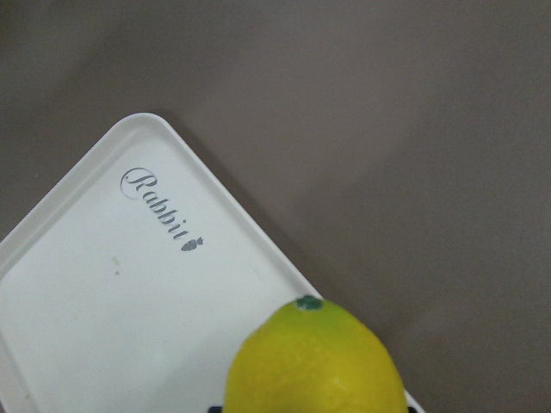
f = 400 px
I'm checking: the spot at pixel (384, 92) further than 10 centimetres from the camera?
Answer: Yes
